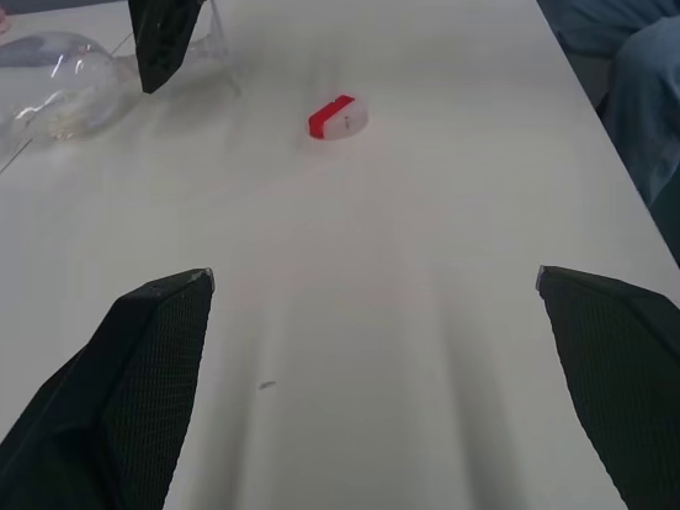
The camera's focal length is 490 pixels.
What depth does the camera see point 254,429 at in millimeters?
174 millimeters
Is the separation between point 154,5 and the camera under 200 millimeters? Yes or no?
No
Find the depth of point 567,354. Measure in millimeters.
93 millimeters
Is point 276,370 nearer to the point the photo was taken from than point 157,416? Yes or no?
No
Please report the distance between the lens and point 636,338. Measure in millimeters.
72 millimeters
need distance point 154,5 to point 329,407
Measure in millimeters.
250 millimeters
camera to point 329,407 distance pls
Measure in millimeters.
176 millimeters
